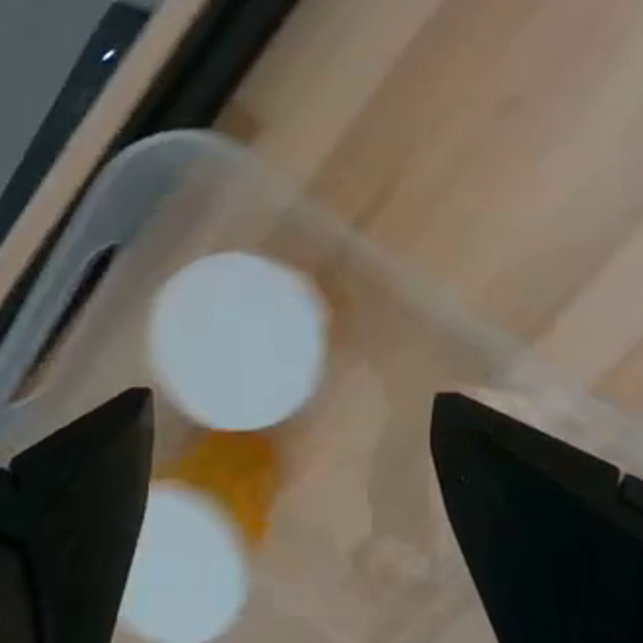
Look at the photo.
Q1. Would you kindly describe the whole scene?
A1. Two dark gripper fingers reach in over a translucent board or tray with a handle slot, resting on a light wooden surface. Two round white objects are on it, with something orange between them. The image is rather blurry, and a dark edge and a grey area are visible in the upper left corner.

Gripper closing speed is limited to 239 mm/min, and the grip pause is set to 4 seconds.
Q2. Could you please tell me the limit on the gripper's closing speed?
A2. 239 mm/min

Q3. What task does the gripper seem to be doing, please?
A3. It seems to be reaching towards round white-topped items on a clear board or tray, perhaps to pick one up.

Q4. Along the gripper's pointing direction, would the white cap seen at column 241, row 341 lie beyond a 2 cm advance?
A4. Yes

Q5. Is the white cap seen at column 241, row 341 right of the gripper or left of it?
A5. Left

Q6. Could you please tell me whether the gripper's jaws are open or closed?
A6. Open

